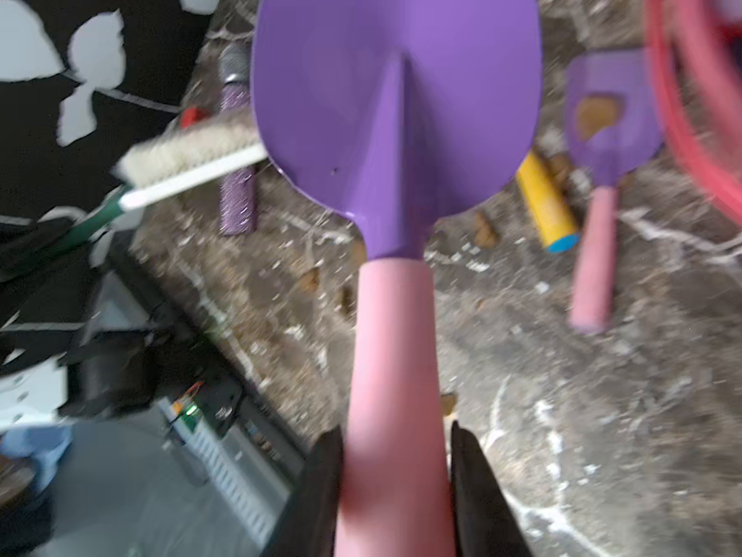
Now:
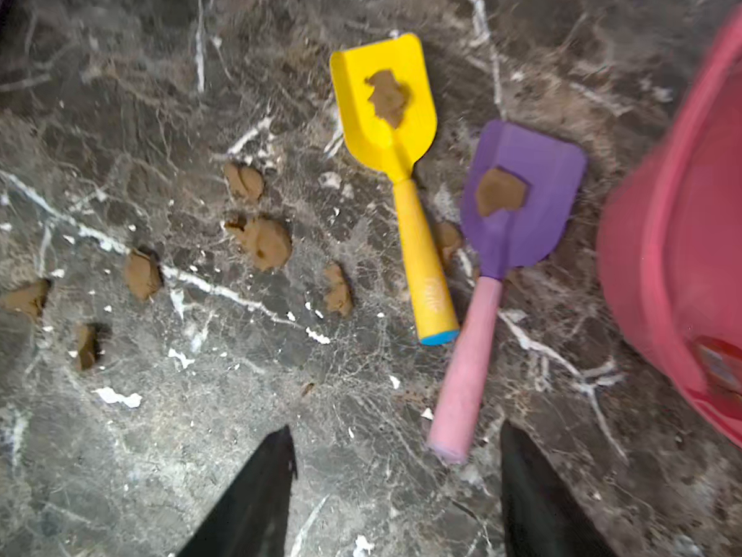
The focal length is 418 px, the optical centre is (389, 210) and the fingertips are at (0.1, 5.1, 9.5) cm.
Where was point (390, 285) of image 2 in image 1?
[522, 217]
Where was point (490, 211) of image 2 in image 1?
[592, 133]
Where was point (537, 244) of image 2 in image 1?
[643, 146]
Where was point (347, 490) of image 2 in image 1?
[522, 369]
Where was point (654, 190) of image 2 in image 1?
[656, 76]
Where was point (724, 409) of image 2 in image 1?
out of view
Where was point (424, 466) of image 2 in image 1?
[580, 346]
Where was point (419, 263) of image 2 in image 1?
[535, 192]
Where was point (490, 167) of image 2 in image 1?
[581, 97]
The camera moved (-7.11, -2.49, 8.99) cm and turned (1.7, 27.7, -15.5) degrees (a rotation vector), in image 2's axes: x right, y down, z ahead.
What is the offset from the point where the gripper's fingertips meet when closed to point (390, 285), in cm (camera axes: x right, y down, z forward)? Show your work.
In image 1: (522, 217)
Lens distortion: small
With the camera's turn undone = (522, 217) rotated by (-1.7, -27.7, 15.5) degrees = (309, 236)
Shift in x = 309 - 390 = -81 px
Pixels from centre = 309 - 389 = -80 px
Depth = (focal length × move right - pixels from centre × move ahead) / shift = (418 × (-7.11) - (-80) × 8.99) / (-81) = (-2971.98 - (-719.2)) / (-81) = -2252.78 / (-81) = 27.8 cm
Right of the camera ≈ 0.1 cm
Down from the camera ≈ 4.6 cm
Offset = (right, down, depth) - fingertips = (0.1, 4.6, 27.8) - (0.1, 5.1, 9.5) = (0.0, -0.5, 18.3) cm
Between the fingers? no
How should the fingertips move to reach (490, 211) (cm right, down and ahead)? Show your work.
In image 1: (592, 133)
Lens distortion: small
With the camera's turn undone = (592, 133) rotated by (-1.7, -27.7, 15.5) degrees = (388, 178)
Shift in x = 388 - 490 = -102 px
Pixels from centre = 388 - 389 = -1 px
Depth = (focal length × move right - pixels from centre × move ahead) / shift = (418 × (-7.11) - (-1) × 8.99) / (-102) = (-2971.98 - (-8.99)) / (-102) = -2962.99 / (-102) = 29.0 cm
Right of the camera = (x - centre x) × depth / focal length = (490 - 389) × 29.0 / 418 = 7.0 cm
Down from the camera = (y - centre y) × depth / focal length = (211 - 210) × 29.0 / 418 = 0.1 cm
Offset = (right, down, depth) - fingertips = (7.0, 0.1, 29.0) - (0.1, 5.1, 9.5) = (6.9, -5.0, 19.5) cm
Between the fingers? no
